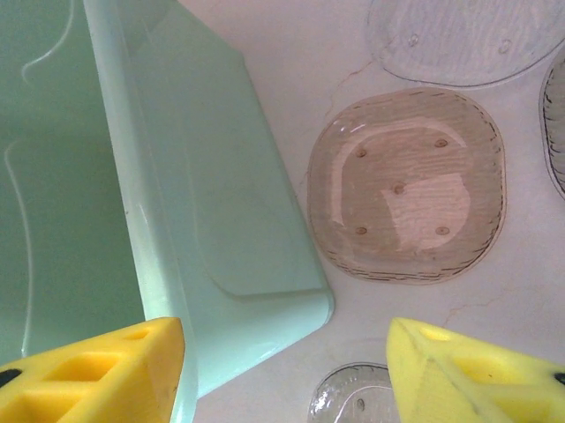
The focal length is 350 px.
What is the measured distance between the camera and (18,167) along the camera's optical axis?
34.8 cm

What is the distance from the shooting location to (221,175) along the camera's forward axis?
225mm

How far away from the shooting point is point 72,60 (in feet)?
1.12

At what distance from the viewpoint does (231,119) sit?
0.914ft

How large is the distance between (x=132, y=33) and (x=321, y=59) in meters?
0.18

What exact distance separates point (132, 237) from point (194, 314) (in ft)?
0.14

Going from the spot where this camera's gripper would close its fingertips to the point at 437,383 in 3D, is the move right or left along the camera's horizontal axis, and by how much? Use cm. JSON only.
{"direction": "right", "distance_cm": 2.9}

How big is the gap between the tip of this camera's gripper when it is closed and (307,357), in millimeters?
234

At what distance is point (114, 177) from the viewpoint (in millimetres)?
429

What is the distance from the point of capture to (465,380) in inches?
2.42

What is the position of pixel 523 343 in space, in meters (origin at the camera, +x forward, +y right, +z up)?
(0.222, 0.157, -0.085)

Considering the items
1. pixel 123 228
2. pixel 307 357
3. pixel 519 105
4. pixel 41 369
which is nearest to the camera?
pixel 41 369

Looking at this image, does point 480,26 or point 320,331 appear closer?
point 480,26

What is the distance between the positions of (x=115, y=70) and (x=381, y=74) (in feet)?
0.69

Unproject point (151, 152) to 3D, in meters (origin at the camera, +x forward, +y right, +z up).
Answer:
(0.162, -0.061, 0.028)

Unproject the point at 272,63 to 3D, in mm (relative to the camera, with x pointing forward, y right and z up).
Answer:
(357, -9, 154)

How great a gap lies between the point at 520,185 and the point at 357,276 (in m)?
0.13

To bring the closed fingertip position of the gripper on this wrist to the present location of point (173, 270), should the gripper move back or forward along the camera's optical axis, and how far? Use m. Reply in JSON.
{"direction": "forward", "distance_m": 0.048}

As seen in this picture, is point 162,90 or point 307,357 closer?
point 162,90

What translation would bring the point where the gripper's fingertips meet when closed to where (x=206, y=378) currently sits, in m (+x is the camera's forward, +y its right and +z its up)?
(0.058, -0.034, -0.040)

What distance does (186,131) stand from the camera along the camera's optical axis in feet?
0.68

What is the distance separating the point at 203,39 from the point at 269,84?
81 mm

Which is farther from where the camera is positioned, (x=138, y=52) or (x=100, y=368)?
(x=138, y=52)

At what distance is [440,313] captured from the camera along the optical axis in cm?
25.0

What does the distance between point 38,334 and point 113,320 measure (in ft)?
0.22

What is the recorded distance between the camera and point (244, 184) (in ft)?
0.82

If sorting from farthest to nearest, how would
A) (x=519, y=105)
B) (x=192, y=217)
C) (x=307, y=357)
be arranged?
(x=307, y=357) > (x=519, y=105) > (x=192, y=217)
